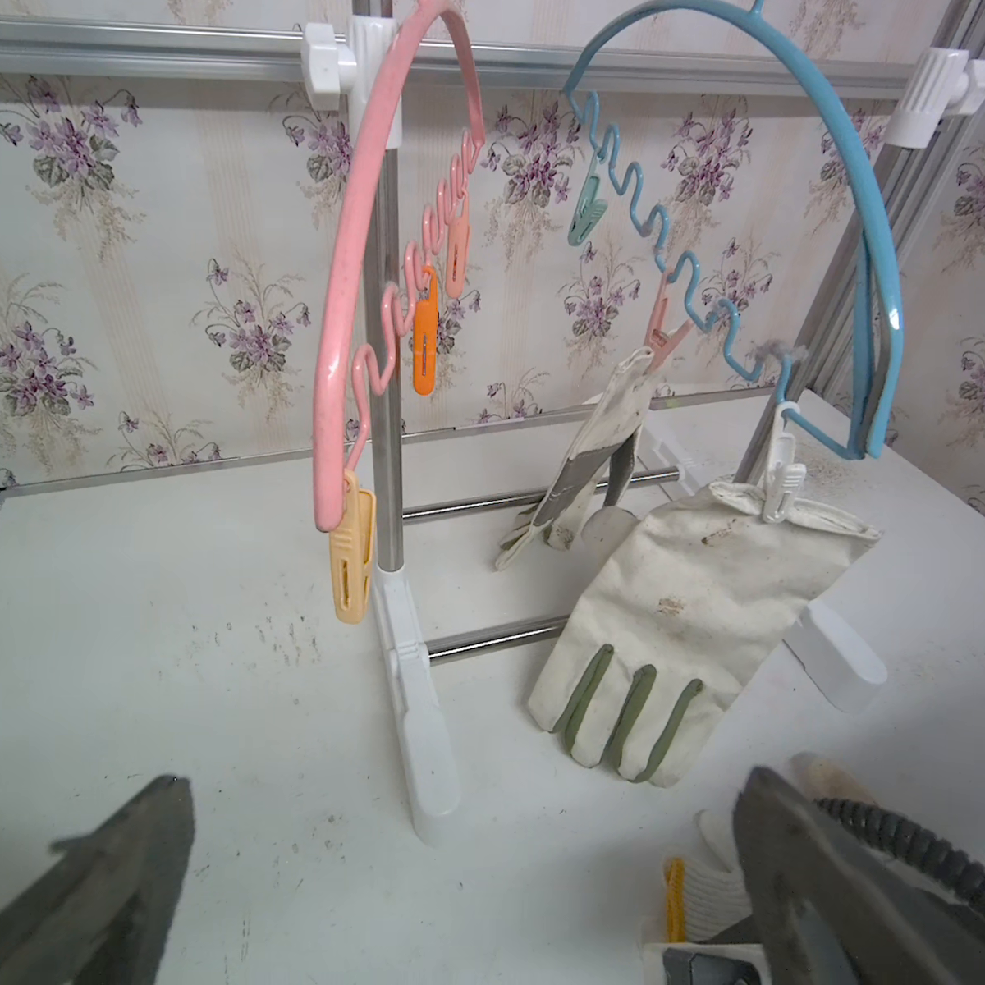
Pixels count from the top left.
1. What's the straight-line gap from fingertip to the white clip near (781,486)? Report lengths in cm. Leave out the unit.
31.0
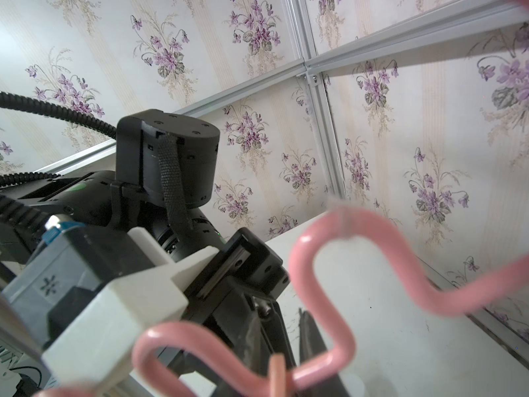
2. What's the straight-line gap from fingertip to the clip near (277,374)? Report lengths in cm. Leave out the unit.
2.5
